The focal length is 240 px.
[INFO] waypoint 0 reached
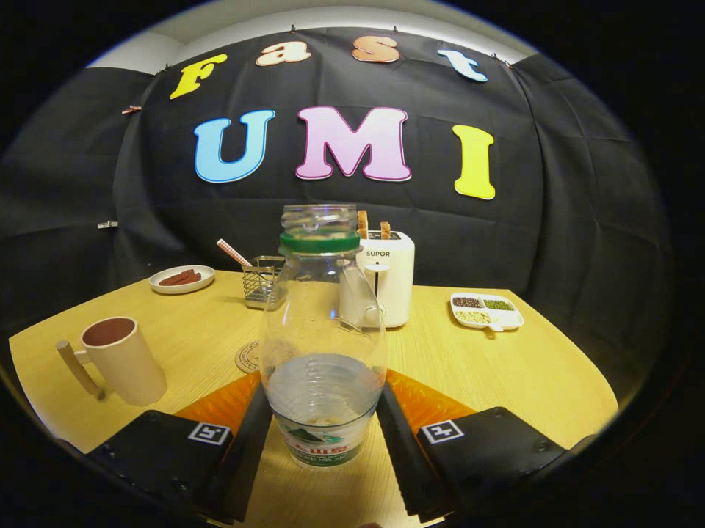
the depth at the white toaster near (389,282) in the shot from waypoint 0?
361 millimetres
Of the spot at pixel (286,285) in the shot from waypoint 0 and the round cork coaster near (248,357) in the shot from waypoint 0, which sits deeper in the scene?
the round cork coaster near (248,357) in the shot from waypoint 0
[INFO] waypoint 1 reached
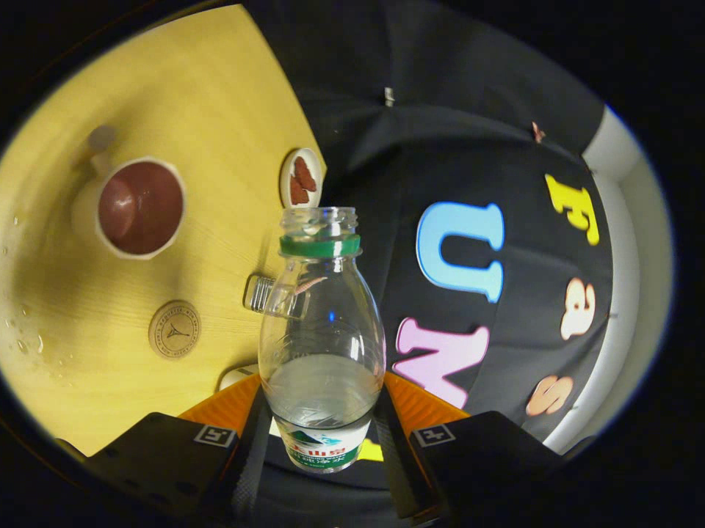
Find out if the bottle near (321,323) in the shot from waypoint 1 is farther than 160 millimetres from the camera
no
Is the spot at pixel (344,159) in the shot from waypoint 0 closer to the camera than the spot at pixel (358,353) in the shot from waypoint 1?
no
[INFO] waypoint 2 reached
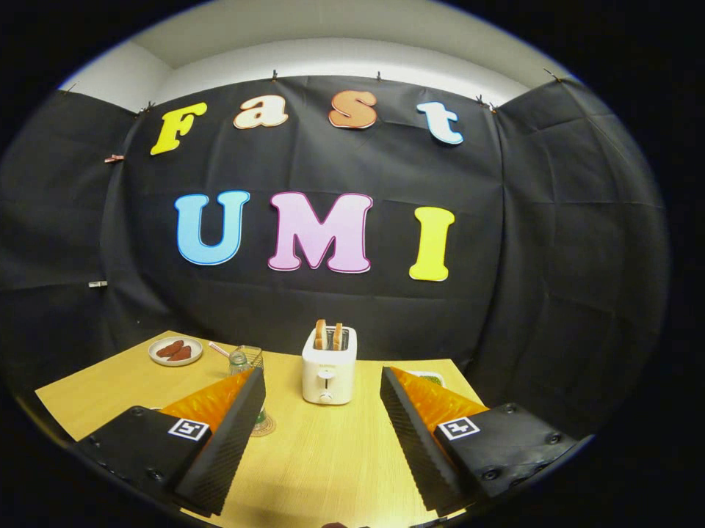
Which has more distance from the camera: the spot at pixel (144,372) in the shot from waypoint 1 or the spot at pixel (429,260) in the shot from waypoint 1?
the spot at pixel (429,260) in the shot from waypoint 1
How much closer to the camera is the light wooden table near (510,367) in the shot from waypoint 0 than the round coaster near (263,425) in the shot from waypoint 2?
100 millimetres
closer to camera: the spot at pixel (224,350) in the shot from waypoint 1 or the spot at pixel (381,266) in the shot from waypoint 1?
the spot at pixel (224,350) in the shot from waypoint 1
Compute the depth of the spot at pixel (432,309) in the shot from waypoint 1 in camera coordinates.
634 millimetres
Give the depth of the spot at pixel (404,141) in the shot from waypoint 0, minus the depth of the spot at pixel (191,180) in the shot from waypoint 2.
-113 millimetres
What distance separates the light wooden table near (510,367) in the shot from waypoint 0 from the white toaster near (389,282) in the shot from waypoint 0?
247 millimetres
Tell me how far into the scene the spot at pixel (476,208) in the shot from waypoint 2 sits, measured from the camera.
844 millimetres
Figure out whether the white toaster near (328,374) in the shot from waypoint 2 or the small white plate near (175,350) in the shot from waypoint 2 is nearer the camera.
the white toaster
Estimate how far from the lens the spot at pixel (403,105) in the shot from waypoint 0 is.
608 millimetres
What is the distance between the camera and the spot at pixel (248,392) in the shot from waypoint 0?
99 millimetres
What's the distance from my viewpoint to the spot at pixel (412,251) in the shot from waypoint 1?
681 millimetres
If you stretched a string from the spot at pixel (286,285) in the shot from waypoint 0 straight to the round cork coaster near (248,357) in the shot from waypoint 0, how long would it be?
257 millimetres
